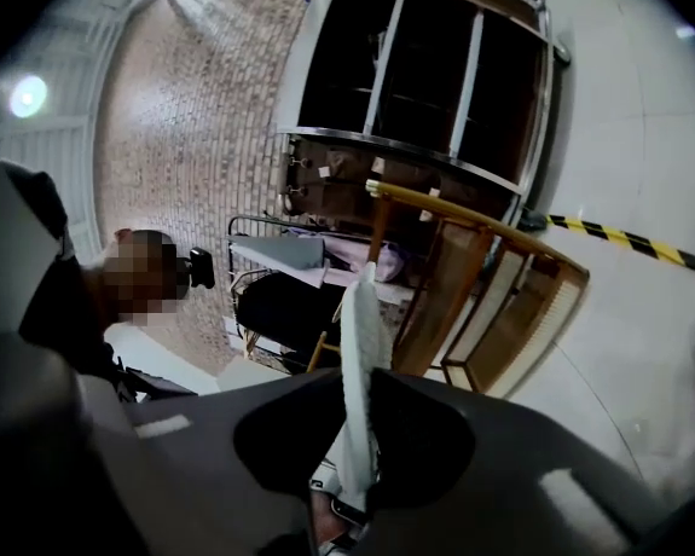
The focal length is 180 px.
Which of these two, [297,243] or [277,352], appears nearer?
[297,243]

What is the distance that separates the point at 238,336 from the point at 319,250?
1589 millimetres

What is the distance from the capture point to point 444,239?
0.536 metres

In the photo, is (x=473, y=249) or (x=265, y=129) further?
(x=265, y=129)

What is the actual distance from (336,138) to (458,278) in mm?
586

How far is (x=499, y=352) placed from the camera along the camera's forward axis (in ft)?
1.935

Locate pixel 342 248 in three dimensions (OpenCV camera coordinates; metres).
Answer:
(-0.021, -0.125, 0.762)

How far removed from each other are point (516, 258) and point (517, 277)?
92 millimetres

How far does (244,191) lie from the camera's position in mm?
1099

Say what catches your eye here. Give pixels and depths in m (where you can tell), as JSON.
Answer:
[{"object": "slipper", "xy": [362, 354]}, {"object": "cart", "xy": [493, 268], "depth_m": 0.601}]

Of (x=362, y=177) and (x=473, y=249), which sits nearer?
(x=473, y=249)

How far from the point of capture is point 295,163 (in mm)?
594

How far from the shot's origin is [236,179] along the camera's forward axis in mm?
1071

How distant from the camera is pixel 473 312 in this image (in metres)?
0.685

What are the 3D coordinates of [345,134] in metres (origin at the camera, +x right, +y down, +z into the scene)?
(-0.014, -0.468, 0.506)

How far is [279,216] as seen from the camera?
1138 mm

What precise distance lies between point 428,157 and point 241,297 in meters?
1.188

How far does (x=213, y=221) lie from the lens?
122.7 cm
